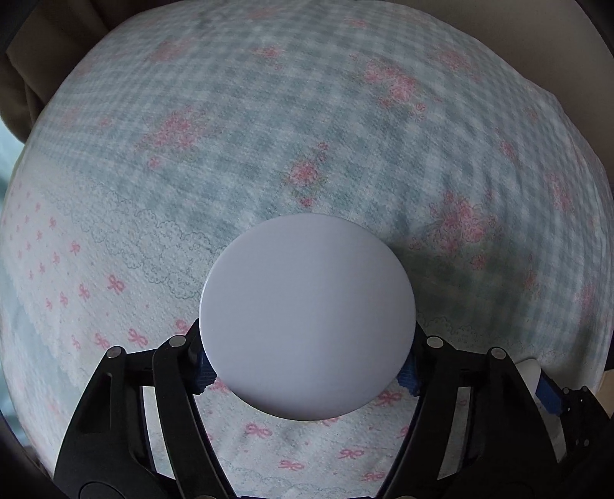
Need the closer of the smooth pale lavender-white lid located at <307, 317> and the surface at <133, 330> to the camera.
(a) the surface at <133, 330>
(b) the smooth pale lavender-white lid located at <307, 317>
(b) the smooth pale lavender-white lid located at <307, 317>
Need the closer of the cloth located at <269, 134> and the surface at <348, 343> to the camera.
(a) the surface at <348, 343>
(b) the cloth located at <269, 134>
(a) the surface at <348, 343>
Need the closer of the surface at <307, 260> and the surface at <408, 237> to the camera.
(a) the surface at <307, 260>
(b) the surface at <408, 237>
(a) the surface at <307, 260>
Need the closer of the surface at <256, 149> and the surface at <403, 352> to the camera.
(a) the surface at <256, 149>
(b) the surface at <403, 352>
(b) the surface at <403, 352>
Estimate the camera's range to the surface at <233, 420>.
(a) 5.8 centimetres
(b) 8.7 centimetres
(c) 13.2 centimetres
(b) 8.7 centimetres
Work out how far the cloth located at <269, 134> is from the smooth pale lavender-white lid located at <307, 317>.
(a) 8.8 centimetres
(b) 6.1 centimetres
(a) 8.8 centimetres
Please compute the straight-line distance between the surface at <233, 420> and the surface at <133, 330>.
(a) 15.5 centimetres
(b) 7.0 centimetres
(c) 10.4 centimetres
(b) 7.0 centimetres
